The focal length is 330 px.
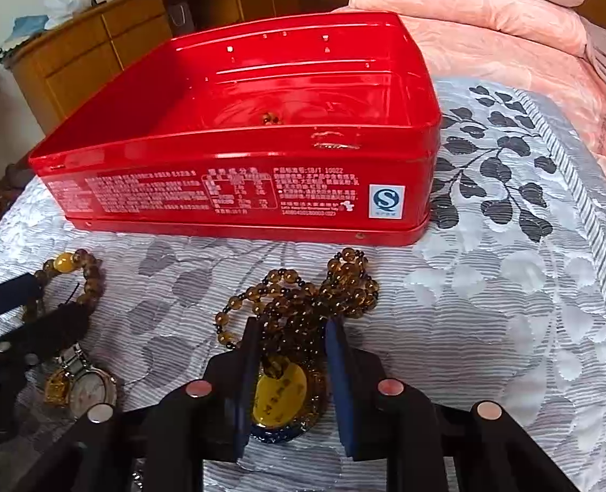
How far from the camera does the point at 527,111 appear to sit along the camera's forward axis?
0.763ft

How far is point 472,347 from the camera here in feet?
0.398

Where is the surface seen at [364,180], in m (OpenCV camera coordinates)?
(0.025, -0.027, 0.132)

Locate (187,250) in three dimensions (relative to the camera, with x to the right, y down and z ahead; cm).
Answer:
(-6.5, 0.3, 17.7)

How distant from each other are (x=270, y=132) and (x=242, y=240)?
7.2cm

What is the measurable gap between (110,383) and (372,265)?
137 millimetres

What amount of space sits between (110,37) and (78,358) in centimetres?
164.7

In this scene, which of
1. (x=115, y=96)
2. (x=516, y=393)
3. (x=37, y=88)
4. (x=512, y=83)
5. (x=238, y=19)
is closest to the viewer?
(x=516, y=393)

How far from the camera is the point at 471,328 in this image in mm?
127

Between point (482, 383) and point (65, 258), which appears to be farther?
point (65, 258)

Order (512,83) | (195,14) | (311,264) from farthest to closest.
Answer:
(195,14)
(512,83)
(311,264)

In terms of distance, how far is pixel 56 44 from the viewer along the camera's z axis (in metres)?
0.913

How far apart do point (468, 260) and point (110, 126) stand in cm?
28.1

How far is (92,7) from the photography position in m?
1.067

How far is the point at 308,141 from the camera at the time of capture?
0.121 m

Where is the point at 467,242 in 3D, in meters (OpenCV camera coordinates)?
(0.085, -0.002, 0.155)

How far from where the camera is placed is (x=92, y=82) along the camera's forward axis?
3.801ft

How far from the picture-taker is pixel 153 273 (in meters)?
0.171

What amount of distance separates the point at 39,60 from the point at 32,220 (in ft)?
4.313

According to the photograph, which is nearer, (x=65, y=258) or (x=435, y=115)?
(x=435, y=115)

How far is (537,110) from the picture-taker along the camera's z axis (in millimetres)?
233

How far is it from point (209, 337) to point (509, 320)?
137mm

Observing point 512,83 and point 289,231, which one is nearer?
point 289,231
